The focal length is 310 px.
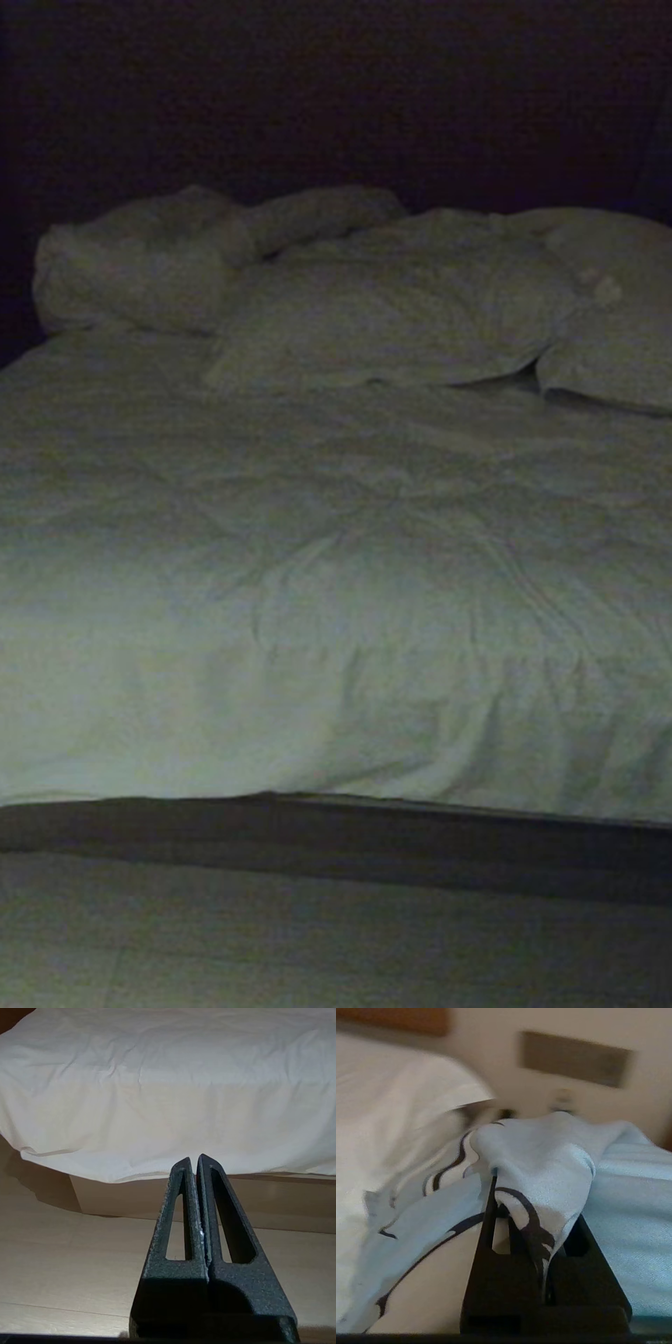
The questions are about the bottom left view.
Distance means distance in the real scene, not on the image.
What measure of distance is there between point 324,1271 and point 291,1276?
10.2cm

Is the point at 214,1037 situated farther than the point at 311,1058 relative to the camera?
Yes

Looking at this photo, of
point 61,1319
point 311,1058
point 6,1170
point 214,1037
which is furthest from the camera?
point 6,1170

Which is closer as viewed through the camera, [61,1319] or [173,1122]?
[173,1122]

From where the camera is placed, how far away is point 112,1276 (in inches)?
35.19

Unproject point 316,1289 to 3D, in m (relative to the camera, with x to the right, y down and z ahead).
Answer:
(0.415, 0.317, 0.850)

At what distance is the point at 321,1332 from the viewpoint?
76.9cm

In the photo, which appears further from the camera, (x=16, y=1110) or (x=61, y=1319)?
(x=61, y=1319)

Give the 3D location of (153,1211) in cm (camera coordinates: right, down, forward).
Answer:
(-4.8, 11.9, 100.6)

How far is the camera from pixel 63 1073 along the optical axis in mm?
658

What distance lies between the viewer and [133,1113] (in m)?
0.681

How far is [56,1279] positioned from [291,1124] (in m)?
0.760

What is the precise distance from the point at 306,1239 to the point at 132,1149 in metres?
0.628

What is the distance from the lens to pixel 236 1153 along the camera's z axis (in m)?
0.702

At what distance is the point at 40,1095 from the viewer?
68.3 cm

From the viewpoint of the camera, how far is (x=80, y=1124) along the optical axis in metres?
0.714

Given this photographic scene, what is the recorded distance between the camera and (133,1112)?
680mm

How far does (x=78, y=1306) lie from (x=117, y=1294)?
0.360 feet

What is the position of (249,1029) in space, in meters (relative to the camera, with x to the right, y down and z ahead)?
(0.188, -0.341, 0.715)

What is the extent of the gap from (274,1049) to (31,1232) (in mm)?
891

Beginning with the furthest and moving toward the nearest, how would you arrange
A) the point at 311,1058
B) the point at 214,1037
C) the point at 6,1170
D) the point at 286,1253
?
1. the point at 6,1170
2. the point at 286,1253
3. the point at 214,1037
4. the point at 311,1058

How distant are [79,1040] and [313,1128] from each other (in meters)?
0.544

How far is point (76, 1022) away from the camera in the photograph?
76.1 cm
